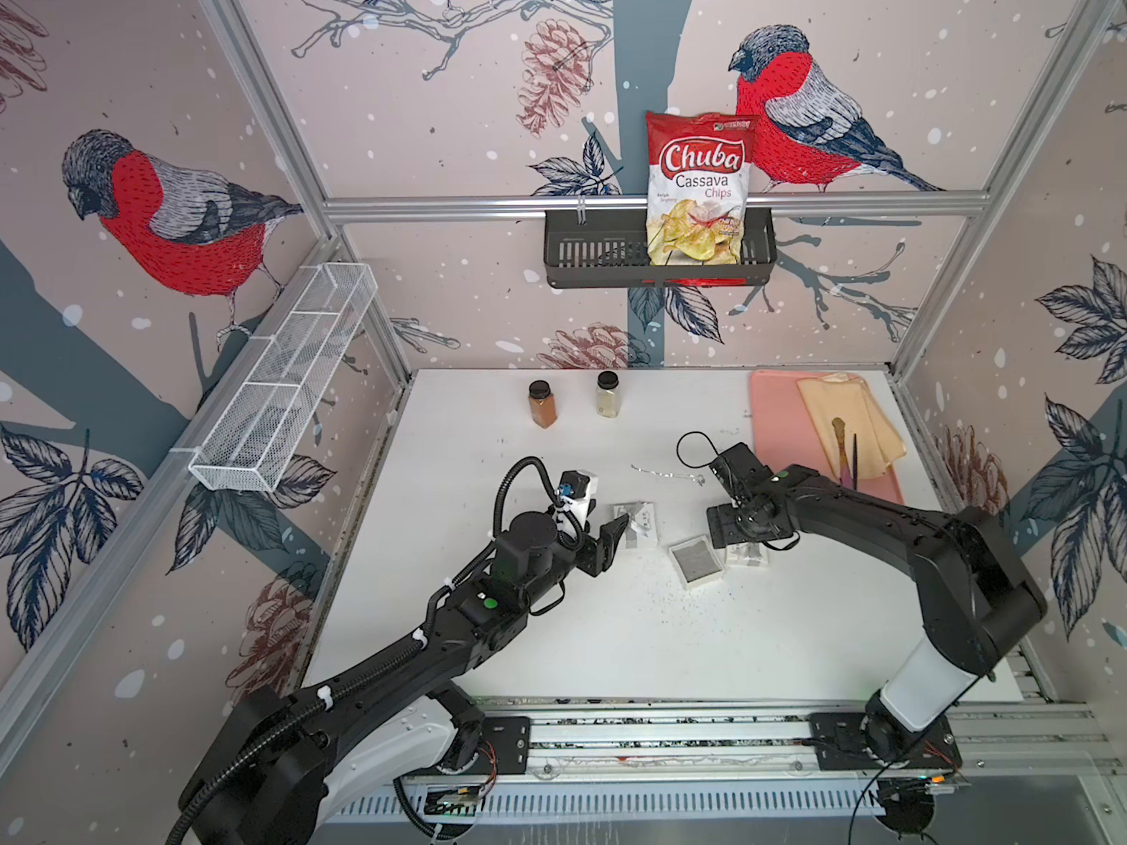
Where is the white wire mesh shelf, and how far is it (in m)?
(256, 438), 0.716 m
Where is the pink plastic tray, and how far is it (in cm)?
(789, 428), 110.8 cm
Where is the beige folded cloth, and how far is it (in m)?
(833, 395), 1.163 m
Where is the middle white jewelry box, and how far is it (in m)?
(641, 533), 0.917 m
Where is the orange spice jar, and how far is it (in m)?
(542, 404), 1.067 m
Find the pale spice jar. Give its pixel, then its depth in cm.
(608, 393), 108.5 cm
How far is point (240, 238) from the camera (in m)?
0.784
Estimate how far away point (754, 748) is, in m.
0.755
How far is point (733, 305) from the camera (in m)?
1.152
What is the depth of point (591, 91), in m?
0.836
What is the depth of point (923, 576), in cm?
47.4
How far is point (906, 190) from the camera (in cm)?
94.5
